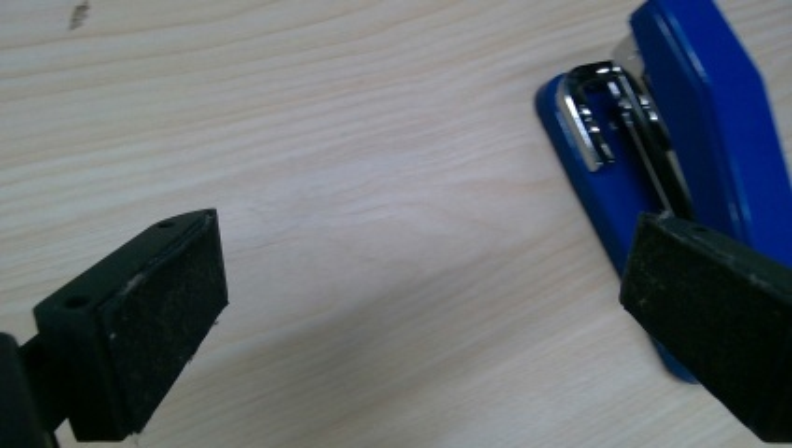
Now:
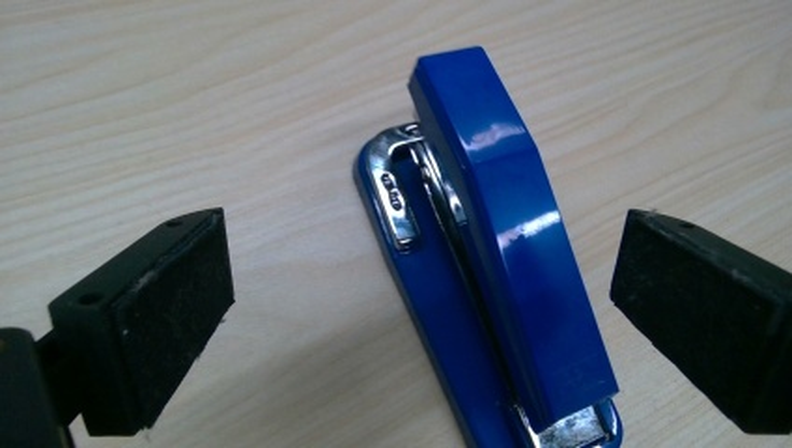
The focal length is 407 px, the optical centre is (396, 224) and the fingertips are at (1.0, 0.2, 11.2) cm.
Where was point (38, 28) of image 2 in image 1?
out of view
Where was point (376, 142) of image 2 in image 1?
[567, 78]
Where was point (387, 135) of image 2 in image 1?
[579, 71]
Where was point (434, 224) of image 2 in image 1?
[629, 151]
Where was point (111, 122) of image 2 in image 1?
[322, 47]
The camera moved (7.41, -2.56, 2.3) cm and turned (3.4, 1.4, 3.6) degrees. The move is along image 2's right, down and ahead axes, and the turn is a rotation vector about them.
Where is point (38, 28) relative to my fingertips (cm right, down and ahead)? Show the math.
Match in image 1: out of view, so can't triangulate
Estimated depth ≈ 17.7 cm
Right of the camera ≈ -15.7 cm
Down from the camera ≈ -8.6 cm
Offset = (right, down, depth) - fingertips = (-15.7, -8.6, 17.7) - (1.0, 0.2, 11.2) = (-16.7, -8.8, 6.5) cm
If I closed now, would that point be between the fingertips? no
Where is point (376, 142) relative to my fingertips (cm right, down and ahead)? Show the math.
Match in image 1: (567, 78)
Lens distortion: small
Corrected for the turn = (567, 78) rotated by (-3.4, -1.4, -3.6) degrees = (544, 96)
Parallax in x = 544 - 376 = 168 px
Pixels from centre = 544 - 396 = 148 px
Depth = (focal length * move right - pixels from centre * move ahead) / parallax = (407 * 7.41 - 148 * 2.3) / 168 = (3015.87 - 340.4) / 168 = 2675.47 / 168 = 15.9 cm
Right of the camera = (x - centre x) * depth / focal length = (376 - 396) * 15.9 / 407 = -0.8 cm
Down from the camera = (y - centre y) * depth / focal length = (142 - 224) * 15.9 / 407 = -3.2 cm
Offset = (right, down, depth) - fingertips = (-0.8, -3.2, 15.9) - (1.0, 0.2, 11.2) = (-1.8, -3.4, 4.7) cm
If I closed now, would that point be between the fingertips? no
